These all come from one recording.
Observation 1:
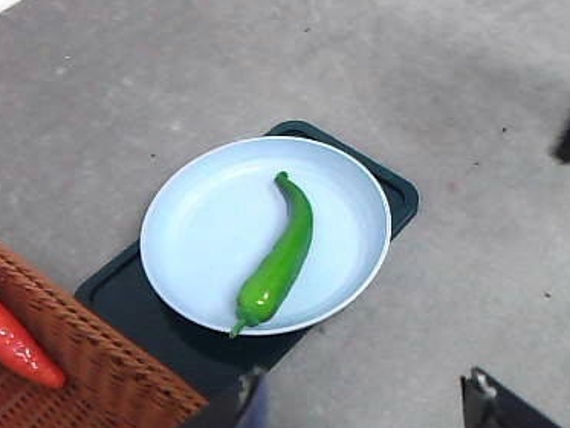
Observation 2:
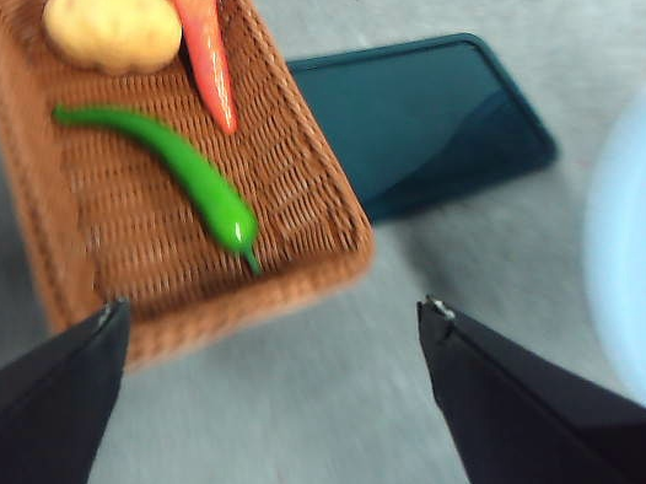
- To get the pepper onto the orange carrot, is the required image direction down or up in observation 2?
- up
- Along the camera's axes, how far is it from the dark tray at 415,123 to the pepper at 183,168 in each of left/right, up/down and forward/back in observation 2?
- 18.5 centimeters left / 4.8 centimeters down / 13.0 centimeters back
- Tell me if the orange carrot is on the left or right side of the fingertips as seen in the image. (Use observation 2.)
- left
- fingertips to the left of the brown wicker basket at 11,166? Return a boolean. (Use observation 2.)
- false
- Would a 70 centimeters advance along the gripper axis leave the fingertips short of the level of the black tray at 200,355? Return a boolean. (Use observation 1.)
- false
